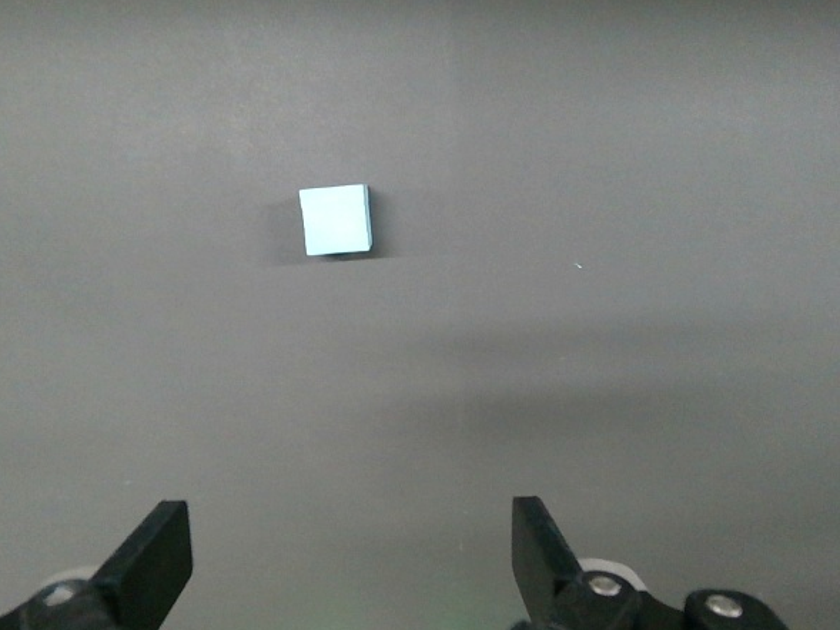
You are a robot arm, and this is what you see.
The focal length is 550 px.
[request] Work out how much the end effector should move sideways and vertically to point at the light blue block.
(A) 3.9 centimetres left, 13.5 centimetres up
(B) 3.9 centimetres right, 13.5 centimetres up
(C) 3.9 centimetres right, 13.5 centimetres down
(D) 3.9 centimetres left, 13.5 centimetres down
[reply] A
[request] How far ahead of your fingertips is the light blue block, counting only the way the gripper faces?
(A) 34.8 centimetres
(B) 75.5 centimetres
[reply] A
